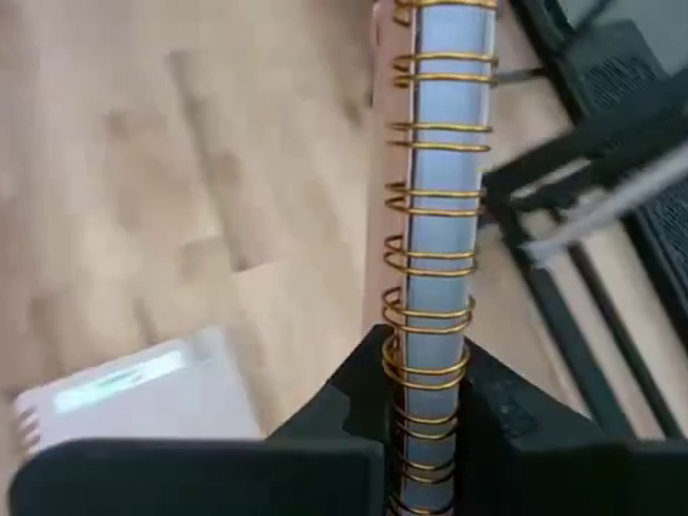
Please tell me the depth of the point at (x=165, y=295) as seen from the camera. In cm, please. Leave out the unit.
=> 33
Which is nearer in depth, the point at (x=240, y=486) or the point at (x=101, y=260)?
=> point at (x=240, y=486)
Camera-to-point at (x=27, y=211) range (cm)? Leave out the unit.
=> 33
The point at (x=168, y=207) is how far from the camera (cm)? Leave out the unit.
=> 35
